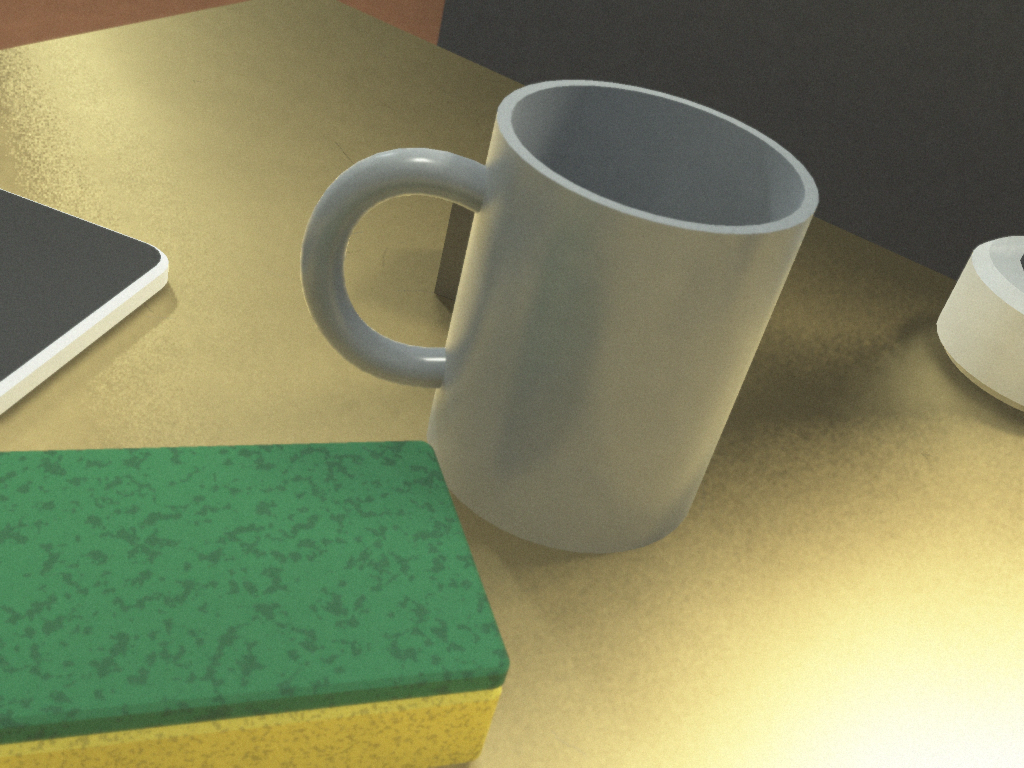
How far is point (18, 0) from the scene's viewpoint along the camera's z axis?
7.845 ft

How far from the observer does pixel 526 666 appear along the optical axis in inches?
9.01

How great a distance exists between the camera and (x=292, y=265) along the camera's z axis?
0.333 meters

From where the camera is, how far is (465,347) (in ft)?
0.822

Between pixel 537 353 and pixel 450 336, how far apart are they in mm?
35

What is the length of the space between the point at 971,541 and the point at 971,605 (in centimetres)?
2.6

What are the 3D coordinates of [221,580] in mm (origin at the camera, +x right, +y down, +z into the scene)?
(-51, 34, 193)

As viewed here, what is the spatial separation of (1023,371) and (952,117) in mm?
231

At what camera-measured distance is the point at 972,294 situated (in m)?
0.361

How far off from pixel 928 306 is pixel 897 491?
4.78 inches

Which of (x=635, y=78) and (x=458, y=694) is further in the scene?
(x=635, y=78)

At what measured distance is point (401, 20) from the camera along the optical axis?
9.238ft

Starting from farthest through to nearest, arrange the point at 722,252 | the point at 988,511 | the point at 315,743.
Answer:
the point at 988,511
the point at 722,252
the point at 315,743

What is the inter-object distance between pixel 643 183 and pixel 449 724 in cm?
14.4

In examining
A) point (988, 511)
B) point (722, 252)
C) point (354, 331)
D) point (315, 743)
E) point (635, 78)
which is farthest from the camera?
point (635, 78)

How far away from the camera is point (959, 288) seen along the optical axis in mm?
371

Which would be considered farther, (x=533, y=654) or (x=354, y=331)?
(x=354, y=331)

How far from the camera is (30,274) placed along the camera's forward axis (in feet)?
0.940

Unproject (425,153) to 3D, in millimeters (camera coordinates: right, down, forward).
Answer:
(-18, -49, 235)

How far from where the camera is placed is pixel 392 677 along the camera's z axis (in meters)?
0.184

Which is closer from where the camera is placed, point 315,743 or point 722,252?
point 315,743

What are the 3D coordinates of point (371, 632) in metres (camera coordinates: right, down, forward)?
(-0.024, 0.043, 0.191)

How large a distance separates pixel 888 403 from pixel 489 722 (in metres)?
0.195
